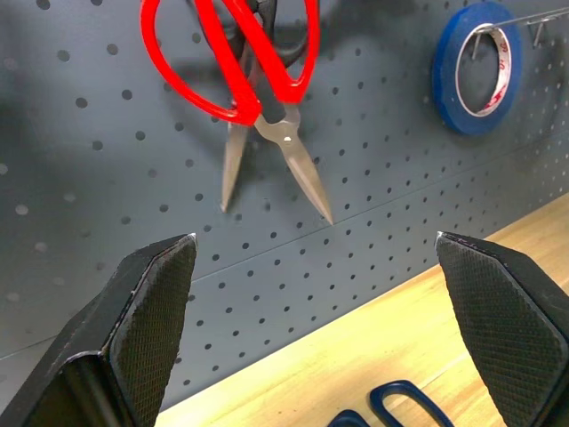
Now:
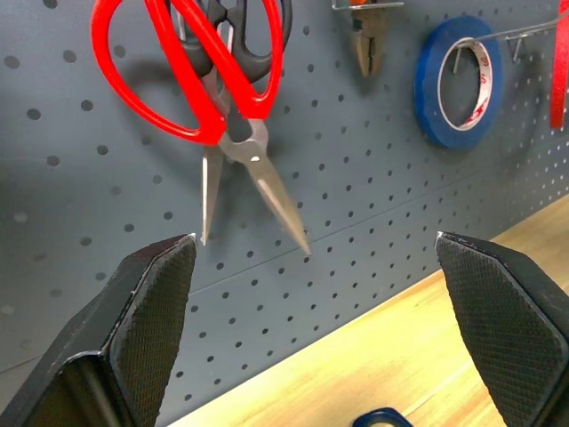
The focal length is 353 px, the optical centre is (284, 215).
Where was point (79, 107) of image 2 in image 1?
[120, 96]
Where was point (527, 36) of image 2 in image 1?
[549, 20]
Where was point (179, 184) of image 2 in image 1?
[209, 168]
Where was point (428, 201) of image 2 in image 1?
[445, 187]
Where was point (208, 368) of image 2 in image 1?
[233, 342]
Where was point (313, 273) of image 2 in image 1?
[332, 255]
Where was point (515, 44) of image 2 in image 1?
[536, 28]
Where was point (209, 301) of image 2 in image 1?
[235, 278]
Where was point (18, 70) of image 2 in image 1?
[68, 63]
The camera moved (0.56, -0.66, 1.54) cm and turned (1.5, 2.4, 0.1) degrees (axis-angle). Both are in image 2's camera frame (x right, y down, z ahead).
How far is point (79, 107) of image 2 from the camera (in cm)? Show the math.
Same point in image 1: (120, 96)
Lens distortion: small
Corrected for the turn = (120, 96) rotated by (-1.5, -2.4, -0.1) degrees = (103, 104)
Shift in x = 103 − 79 = 24 px
Pixels from centre = 103 − 284 = -181 px
Depth = (focal length × move right − pixels from centre × move ahead) / shift = (353 × 0.56 − (-181) × 1.54) / 24 = (197.68 − (-278.74)) / 24 = 476.42 / 24 = 19.9 cm
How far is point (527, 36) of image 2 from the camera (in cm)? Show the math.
Same point in image 1: (549, 20)
Lens distortion: small
Corrected for the turn = (549, 20) rotated by (-1.5, -2.4, -0.1) degrees = (523, 37)
Shift in x = 523 − 527 = -4 px, too small to triangulate
Estimated depth ≈ 37.0 cm
